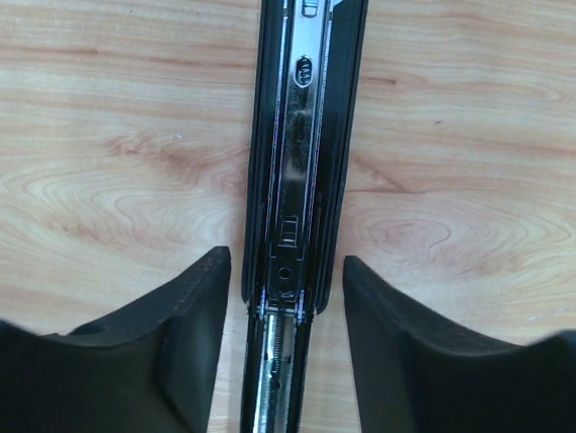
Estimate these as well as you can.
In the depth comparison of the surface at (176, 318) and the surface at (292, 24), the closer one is the surface at (176, 318).
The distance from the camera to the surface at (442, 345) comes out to 70 mm.
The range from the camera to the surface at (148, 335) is 71 mm.
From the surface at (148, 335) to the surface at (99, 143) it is 124 mm.
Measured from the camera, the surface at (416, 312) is 91 mm away.
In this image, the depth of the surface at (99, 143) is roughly 169 mm.
